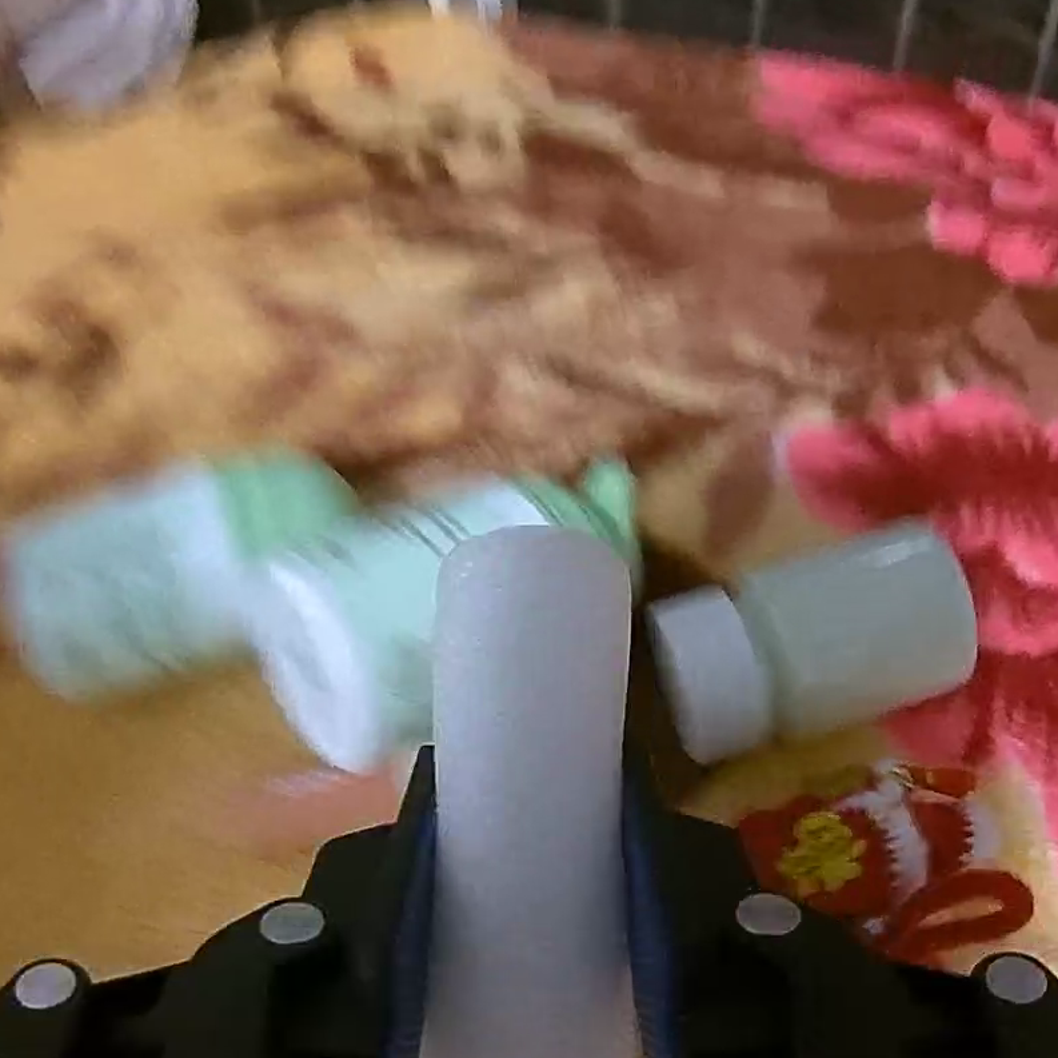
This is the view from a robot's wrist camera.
[request] What's the as-the-crow-flies distance from the floral quilt at (410, 246) to the white cap at (714, 679)?
[reply] The floral quilt at (410, 246) and the white cap at (714, 679) sit about 23.0 cm from each other.
[request] What's the minimum gripper opening that fits around the white cap at (714, 679)?
[reply] The width of the white cap at (714, 679) is 2.2 cm.
[request] Which of these is closer to the viewer: the floral quilt or the white cap at (714, 679)?
[reply] In the depth comparison of the floral quilt and the white cap at (714, 679), the closer one is the white cap.
[request] Please estimate the real-world length of the white cap at (714, 679), taking its longest visible dimension.
[reply] The real-world length of the white cap at (714, 679) comes to approximately 3.7 cm.
